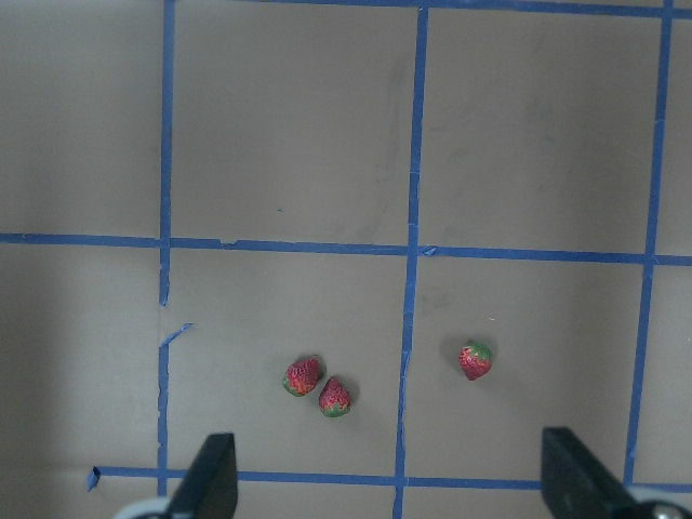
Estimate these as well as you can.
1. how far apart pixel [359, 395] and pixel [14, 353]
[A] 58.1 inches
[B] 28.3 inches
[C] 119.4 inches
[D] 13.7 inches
[D]
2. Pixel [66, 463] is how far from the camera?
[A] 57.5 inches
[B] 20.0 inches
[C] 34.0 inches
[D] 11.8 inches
[B]
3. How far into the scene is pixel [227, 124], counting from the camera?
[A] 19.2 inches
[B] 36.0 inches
[A]
